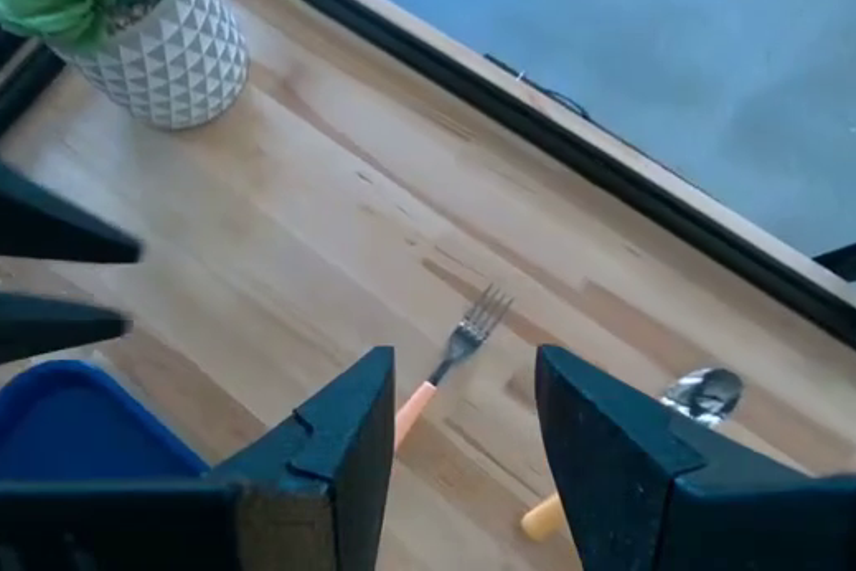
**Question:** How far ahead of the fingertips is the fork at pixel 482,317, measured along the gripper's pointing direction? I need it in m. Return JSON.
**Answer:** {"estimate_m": 0.298}

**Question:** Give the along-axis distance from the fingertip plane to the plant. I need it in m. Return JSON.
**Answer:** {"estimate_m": 0.293}

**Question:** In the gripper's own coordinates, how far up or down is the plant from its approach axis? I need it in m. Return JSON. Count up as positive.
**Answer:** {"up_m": 0.098}

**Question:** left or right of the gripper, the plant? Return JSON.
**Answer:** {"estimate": "left"}

